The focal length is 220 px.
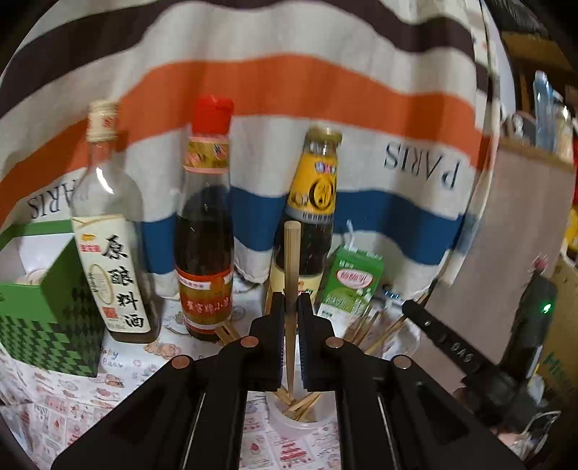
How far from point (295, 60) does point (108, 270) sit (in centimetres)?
25.3

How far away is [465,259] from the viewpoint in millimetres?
279

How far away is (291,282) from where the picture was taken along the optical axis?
0.11m

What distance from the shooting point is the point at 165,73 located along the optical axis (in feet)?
0.41

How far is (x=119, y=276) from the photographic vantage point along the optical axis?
0.16m

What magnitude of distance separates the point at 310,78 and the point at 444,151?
0.16m

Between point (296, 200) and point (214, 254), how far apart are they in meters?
0.09

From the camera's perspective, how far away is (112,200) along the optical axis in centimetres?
13.7

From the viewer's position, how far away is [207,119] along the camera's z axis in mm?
150

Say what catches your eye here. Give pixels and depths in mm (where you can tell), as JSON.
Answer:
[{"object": "clear plastic cup", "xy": [289, 421]}, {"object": "chopstick", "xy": [291, 275], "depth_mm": 108}]

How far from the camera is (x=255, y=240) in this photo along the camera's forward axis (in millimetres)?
241

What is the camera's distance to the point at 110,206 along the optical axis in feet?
0.45

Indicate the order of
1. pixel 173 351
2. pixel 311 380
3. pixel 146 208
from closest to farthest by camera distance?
pixel 311 380 → pixel 146 208 → pixel 173 351

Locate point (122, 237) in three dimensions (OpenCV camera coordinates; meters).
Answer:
(-0.140, -0.003, 0.150)

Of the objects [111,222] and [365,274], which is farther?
[365,274]

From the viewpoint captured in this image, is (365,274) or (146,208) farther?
(365,274)

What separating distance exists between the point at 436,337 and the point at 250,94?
0.875 ft

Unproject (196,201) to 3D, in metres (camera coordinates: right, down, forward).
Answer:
(-0.079, -0.034, 0.178)
